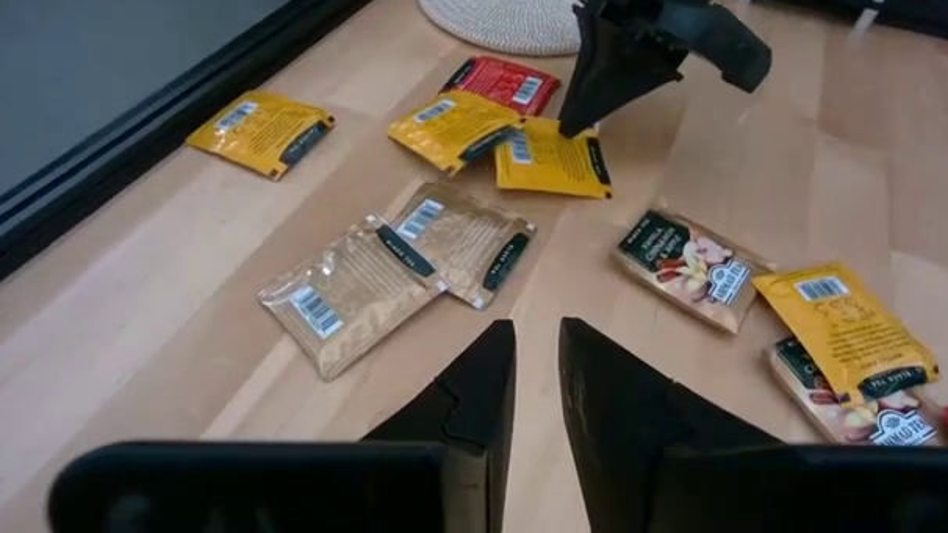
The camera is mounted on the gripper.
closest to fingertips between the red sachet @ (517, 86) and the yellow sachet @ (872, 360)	The yellow sachet
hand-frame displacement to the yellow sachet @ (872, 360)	17.5 cm to the right / 7.6 cm down / 11.7 cm forward
